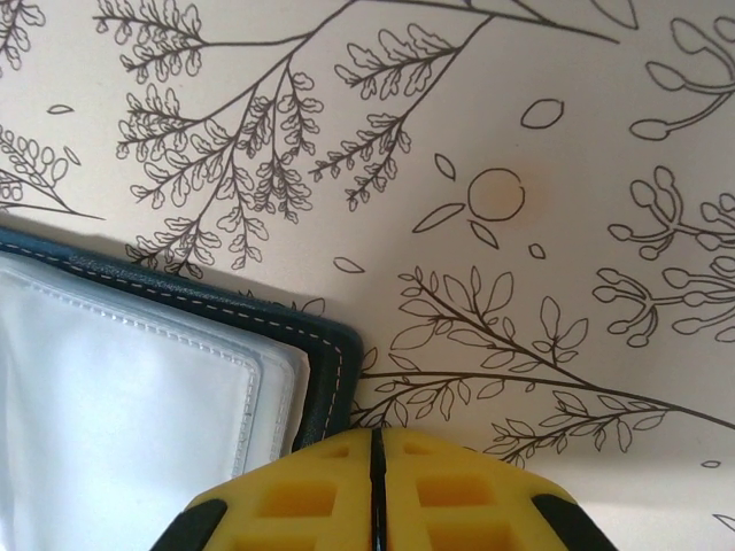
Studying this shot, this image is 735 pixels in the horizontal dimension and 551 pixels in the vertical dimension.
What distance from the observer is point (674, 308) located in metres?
0.07

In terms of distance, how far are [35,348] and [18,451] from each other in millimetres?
31

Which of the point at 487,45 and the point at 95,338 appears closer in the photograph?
the point at 487,45

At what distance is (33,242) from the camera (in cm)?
8.7

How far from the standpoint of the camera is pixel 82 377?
0.09 m

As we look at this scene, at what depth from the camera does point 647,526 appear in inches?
3.49

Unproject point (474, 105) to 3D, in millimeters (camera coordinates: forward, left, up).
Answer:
(69, -16, 26)

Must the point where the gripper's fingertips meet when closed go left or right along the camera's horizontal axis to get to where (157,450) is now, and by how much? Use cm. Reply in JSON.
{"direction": "left", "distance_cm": 4.5}

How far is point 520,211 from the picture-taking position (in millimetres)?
73

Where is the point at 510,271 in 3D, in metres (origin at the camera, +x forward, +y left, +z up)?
(0.076, -0.024, 0.001)

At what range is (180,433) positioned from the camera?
0.293ft

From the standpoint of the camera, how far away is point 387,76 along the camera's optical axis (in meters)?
0.07

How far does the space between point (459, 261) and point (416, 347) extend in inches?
0.72

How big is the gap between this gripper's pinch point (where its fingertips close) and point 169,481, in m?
0.04

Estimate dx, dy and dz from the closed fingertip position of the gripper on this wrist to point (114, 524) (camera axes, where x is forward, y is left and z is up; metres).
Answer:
(0.009, 0.060, -0.022)

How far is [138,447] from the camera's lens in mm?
93

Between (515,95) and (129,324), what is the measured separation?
7.8cm

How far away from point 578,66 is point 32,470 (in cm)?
13.9

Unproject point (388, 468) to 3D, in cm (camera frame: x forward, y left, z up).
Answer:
(7.1, -0.3, -3.1)

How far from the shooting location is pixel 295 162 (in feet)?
0.25

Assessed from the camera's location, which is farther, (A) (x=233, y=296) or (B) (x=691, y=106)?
(A) (x=233, y=296)

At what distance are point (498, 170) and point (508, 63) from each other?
0.62 inches

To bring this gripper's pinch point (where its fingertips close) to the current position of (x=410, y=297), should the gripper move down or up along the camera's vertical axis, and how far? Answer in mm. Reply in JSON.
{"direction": "up", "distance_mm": 32}

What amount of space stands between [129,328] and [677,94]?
0.10m
